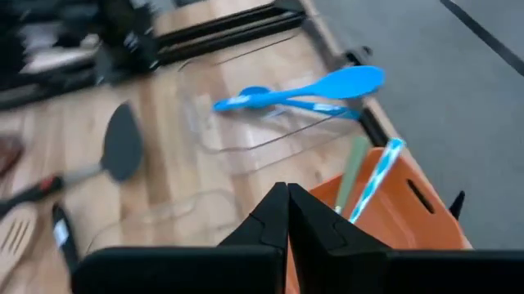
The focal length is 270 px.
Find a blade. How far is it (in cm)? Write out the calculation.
Pixel: (123, 141)
Endpoints: (117, 180), (130, 108)
Apparent span = √((130 - 117)² + (180 - 108)²) = 73 px
Physical span ≈ 11.3 cm
Depth = focal length · physical span / apparent span = 270 · 11.3 / 73 = 41.8 cm
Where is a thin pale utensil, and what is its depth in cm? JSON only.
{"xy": [341, 202], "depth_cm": 33.7}
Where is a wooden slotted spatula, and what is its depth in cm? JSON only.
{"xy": [19, 221], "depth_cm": 39.1}
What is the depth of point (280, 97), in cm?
40.4
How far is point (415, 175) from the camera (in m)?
0.32
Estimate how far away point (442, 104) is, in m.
1.42
